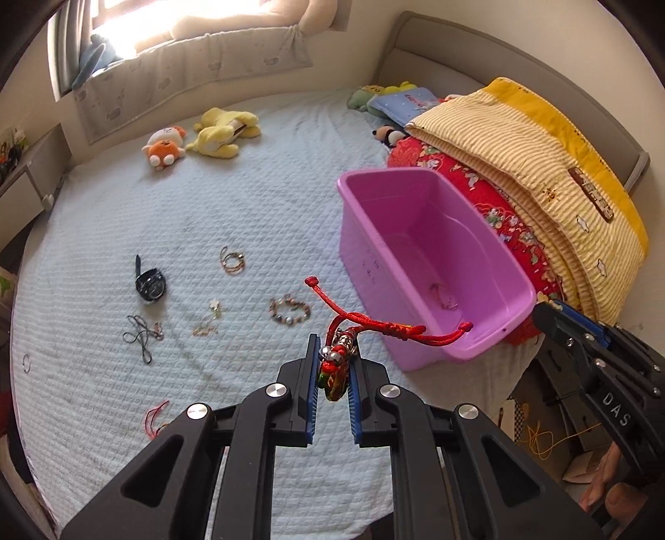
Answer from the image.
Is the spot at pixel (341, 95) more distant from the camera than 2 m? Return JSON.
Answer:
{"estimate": false}
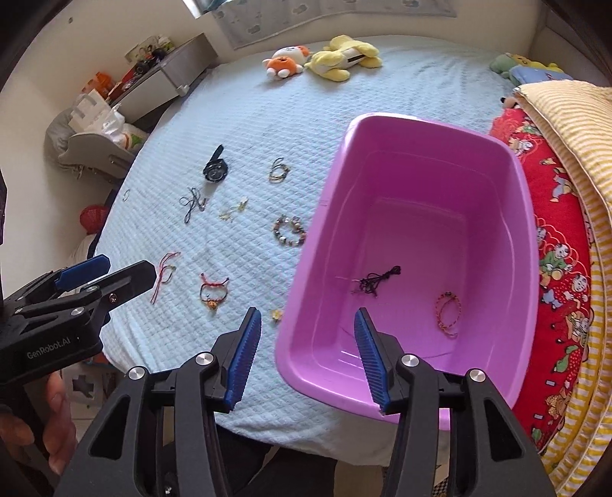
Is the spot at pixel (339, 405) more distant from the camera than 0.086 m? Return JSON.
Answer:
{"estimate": true}
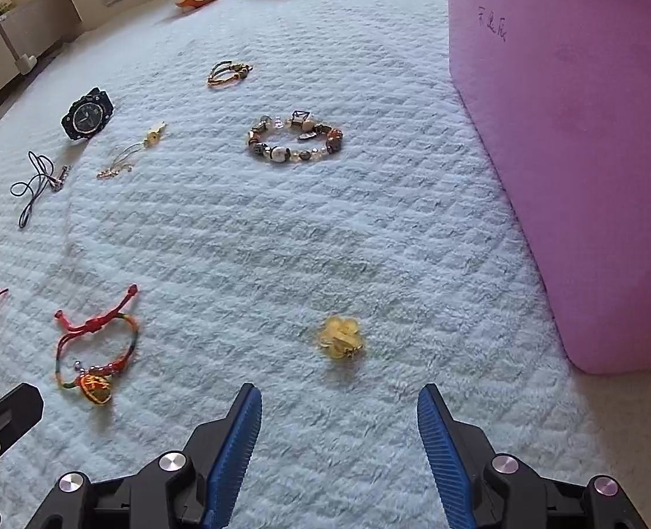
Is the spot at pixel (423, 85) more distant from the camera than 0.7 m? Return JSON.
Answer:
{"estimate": false}
